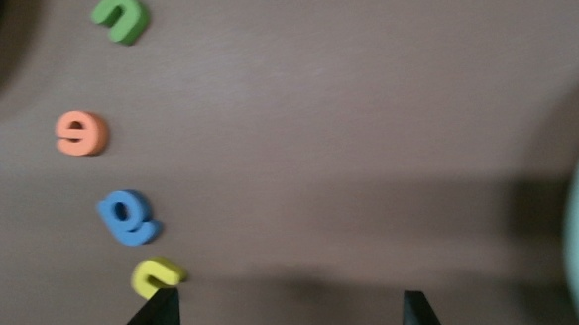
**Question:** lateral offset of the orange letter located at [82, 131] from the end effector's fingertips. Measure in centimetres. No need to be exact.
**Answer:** 12 cm to the left.

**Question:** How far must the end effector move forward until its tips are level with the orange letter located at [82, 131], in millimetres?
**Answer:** Approximately 62 mm.

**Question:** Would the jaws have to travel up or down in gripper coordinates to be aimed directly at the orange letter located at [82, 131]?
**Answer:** Up.

